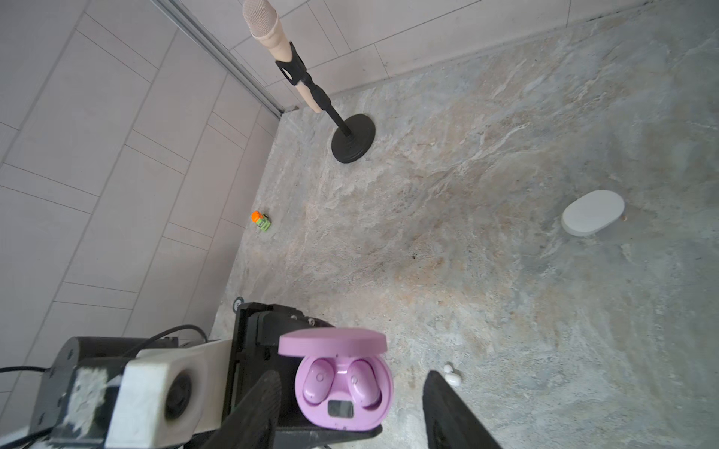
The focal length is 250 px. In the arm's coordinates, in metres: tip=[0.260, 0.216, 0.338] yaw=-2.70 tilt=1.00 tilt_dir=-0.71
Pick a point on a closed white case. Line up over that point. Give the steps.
Closed white case: pixel (592, 211)
Spot straight below the gripper: (471, 366)
Gap right in the image ≈ 0.171 m
Gap up in the image ≈ 0.163 m
Image right, in the arm's axes = (cos(yaw), sin(yaw)) = (cos(-2.70), sin(-2.70)) = (-0.904, -0.427)
Image up, in the arm's axes = (-sin(yaw), cos(yaw)) = (0.427, -0.904)
Move = gap right × image right + gap up × image up = 0.171 × (-0.904, -0.427) + 0.163 × (0.427, -0.904) = (-0.085, -0.220) m
Target = tip + move = (0.260, 0.216) + (-0.085, -0.220) = (0.175, -0.004) m
Distance to move = √((-0.085)² + (-0.220)²) = 0.236 m
Lined up to begin with (within 0.02 m)? 0.236 ≥ 0.02, so no
